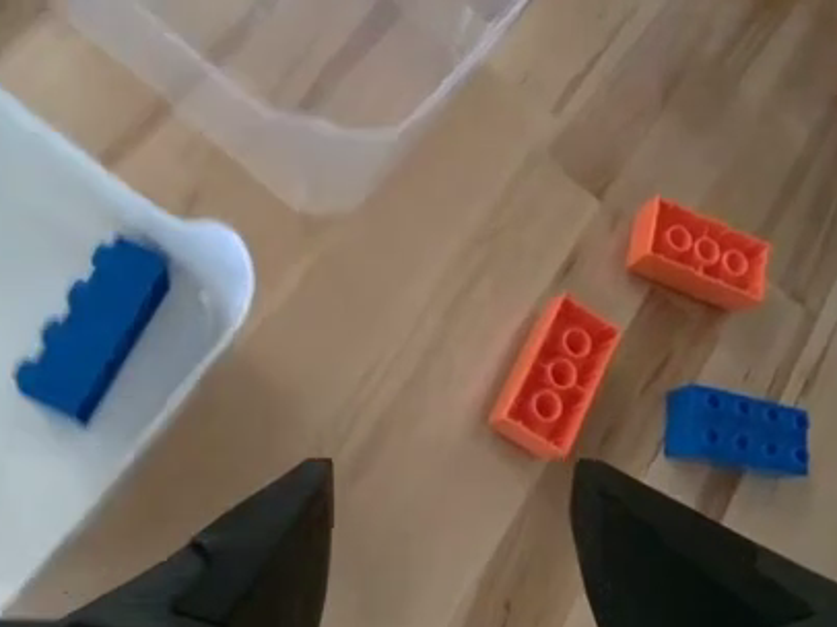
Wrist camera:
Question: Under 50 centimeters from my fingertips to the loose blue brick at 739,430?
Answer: Yes.

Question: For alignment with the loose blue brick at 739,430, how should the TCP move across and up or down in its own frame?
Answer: 14.0 centimeters right, 6.8 centimeters down.

